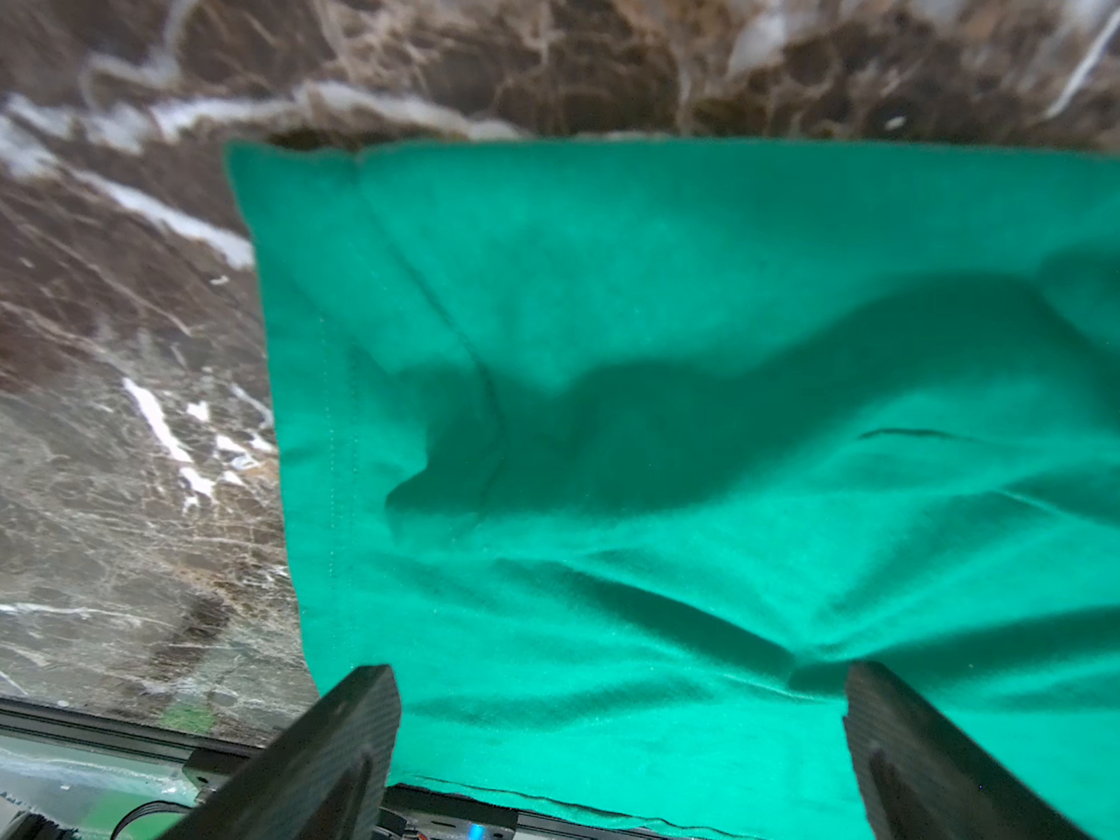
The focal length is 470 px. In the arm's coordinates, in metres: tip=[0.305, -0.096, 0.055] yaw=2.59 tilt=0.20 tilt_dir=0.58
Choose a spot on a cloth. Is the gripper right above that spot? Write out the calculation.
Cloth: at (722, 418)
Spot straight below the gripper: (628, 542)
Gap right in the image ≈ 0.019 m
Gap up in the image ≈ 0.038 m
Image right, in the arm's axes = (cos(yaw), sin(yaw)) = (cos(2.59), sin(2.59)) = (-0.852, 0.524)
Image up, in the arm's axes = (-sin(yaw), cos(yaw)) = (-0.524, -0.852)
Move = gap right × image right + gap up × image up = 0.019 × (-0.852, 0.524) + 0.038 × (-0.524, -0.852) = (-0.036, -0.022) m
Goal = tip + move = (0.305, -0.096) + (-0.036, -0.022) = (0.269, -0.118) m
Distance to move = √((-0.036)² + (-0.022)²) = 0.042 m
Lined up (within 0.02 m)? 0.042 ≥ 0.02, so no
